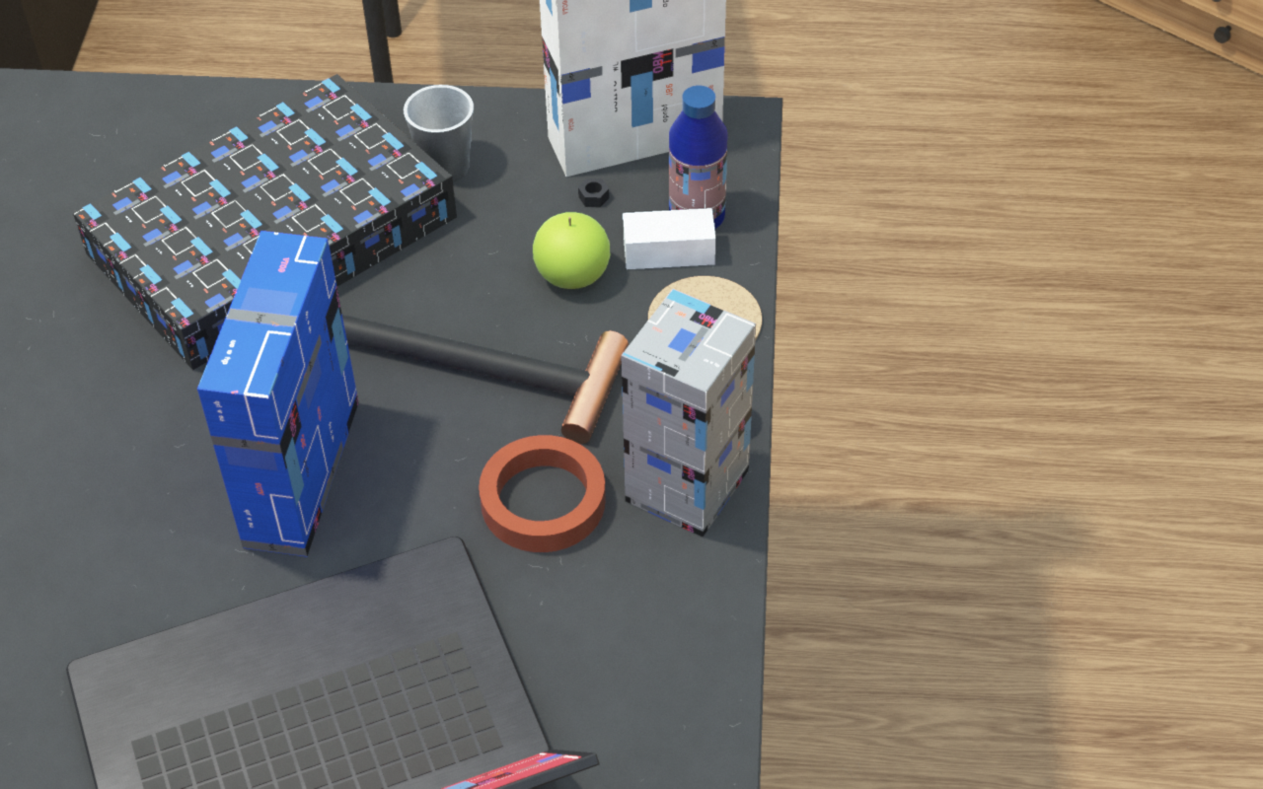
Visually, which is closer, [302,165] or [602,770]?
[602,770]

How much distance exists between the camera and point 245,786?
1490mm

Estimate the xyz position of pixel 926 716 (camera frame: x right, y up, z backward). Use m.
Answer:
(0.368, -0.402, -2.469)

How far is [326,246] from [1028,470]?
1.395 m

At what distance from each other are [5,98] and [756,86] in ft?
4.883

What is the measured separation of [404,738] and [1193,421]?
62.59 inches

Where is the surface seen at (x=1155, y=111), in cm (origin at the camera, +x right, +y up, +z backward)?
(84.0, 45.3, -316.8)

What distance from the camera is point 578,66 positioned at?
1.821 metres

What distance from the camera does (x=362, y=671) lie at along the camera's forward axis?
155.4cm

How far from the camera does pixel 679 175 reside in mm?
1821

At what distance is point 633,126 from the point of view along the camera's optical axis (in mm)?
1901

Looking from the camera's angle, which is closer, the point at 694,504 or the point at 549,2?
the point at 694,504

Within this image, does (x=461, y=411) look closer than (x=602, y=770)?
No

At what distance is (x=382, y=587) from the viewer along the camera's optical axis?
160.5 cm

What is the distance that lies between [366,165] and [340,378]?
271 mm

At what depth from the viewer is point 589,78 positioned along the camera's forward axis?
6.024 ft

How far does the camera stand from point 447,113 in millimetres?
1914
